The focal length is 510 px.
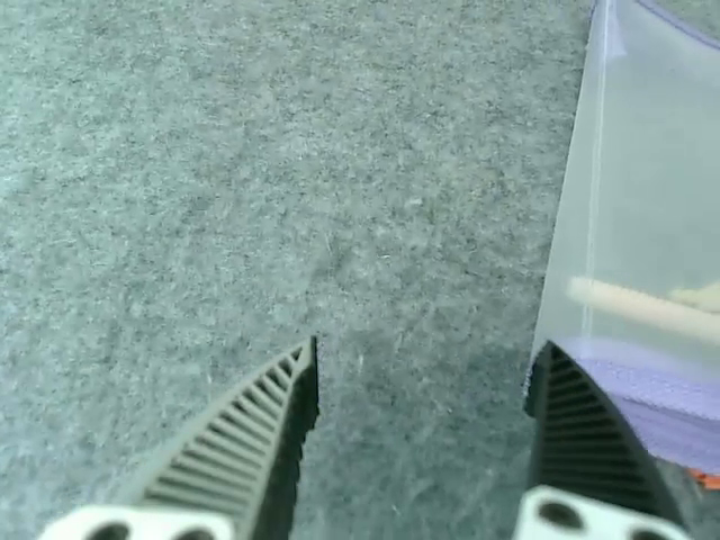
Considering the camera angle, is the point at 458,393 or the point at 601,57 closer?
the point at 458,393

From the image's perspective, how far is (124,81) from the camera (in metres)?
0.245

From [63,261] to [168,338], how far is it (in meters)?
0.054

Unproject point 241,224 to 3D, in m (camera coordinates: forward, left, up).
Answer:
(0.213, 0.049, 0.019)

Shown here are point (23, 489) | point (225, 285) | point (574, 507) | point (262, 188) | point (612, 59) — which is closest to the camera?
point (574, 507)

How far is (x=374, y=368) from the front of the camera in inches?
7.35

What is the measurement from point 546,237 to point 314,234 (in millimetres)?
99

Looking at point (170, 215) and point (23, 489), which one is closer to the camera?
point (23, 489)

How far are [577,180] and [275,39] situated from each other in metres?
0.167

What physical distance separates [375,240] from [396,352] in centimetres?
5.0

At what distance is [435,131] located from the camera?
9.61 inches

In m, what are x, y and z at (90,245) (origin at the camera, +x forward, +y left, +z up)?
(0.203, 0.106, 0.010)

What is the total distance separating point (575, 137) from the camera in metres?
0.247

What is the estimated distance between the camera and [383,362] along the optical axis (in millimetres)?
188

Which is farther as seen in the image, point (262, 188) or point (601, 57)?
point (601, 57)

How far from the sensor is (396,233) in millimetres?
215

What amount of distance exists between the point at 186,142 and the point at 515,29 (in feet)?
0.618

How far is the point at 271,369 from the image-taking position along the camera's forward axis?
0.379ft

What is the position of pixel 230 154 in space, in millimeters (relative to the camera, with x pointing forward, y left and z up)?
(229, 58, 52)

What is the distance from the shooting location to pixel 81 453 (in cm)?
16.8

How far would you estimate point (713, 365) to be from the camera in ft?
0.604

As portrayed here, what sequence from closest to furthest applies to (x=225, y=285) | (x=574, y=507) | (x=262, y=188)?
1. (x=574, y=507)
2. (x=225, y=285)
3. (x=262, y=188)
